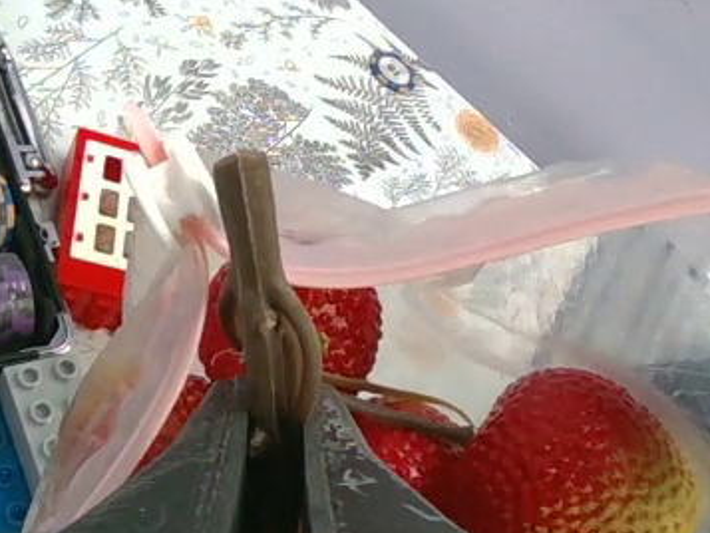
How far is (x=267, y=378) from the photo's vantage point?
117 millimetres

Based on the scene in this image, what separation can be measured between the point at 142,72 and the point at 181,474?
18.07 inches

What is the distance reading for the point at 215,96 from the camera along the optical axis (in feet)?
1.773

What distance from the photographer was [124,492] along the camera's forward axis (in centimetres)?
9.1

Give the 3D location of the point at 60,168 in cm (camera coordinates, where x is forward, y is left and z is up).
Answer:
(44.8, 15.8, 5.3)

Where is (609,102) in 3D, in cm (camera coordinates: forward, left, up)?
(68.0, -19.4, 12.6)

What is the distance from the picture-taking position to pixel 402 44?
0.682 m

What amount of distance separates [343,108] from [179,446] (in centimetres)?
51.1

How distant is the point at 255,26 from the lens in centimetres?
59.9

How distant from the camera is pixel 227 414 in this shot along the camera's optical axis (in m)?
0.121

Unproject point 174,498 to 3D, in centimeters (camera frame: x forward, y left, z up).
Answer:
(8.9, 1.9, -2.5)

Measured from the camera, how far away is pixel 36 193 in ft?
1.410

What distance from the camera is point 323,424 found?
11.9 centimetres

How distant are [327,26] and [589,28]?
197mm

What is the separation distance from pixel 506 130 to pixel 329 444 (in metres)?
0.643

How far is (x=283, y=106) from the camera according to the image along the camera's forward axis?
1.866 feet
